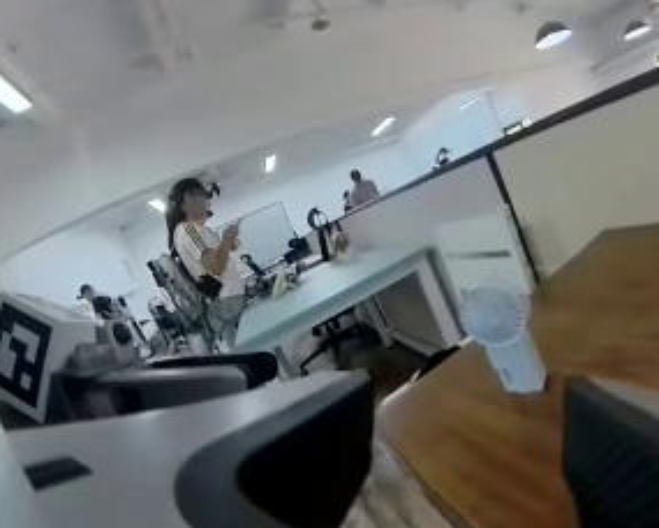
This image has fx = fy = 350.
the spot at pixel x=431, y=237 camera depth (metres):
1.336
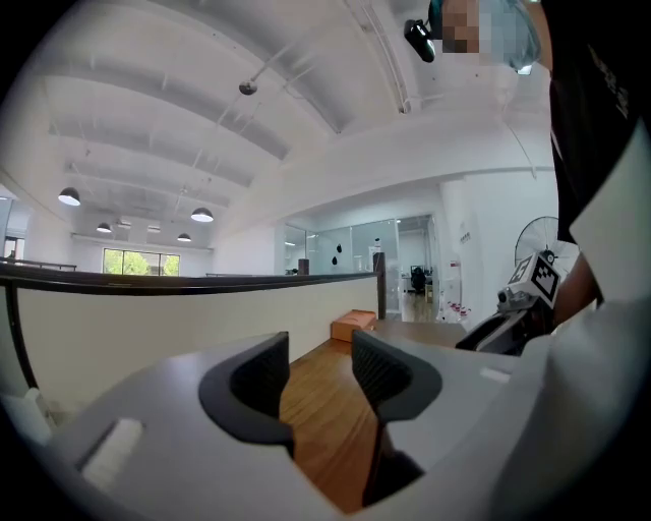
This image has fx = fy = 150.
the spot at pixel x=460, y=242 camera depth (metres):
2.063
